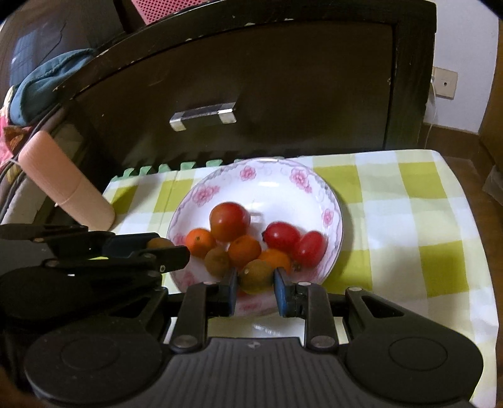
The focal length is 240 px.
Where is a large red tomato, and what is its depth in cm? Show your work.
Location: (229, 221)
Endpoints: (210, 231), (247, 211)
Apparent size = sqrt((247 - 210)^2 + (231 - 211)^2) = 42 px
Real size ≈ 4.2 cm
Distance from the camera = focal length * real size / apparent size = 240 * 4.2 / 42 = 24.0 cm
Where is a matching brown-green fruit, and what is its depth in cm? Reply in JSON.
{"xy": [256, 276], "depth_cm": 13.7}
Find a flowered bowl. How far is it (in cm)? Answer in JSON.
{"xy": [333, 201], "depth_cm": 21.6}
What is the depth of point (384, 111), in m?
0.22
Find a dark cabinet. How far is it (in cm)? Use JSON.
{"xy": [251, 94], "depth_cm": 24.3}
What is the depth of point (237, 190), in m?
0.28
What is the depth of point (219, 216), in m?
0.23
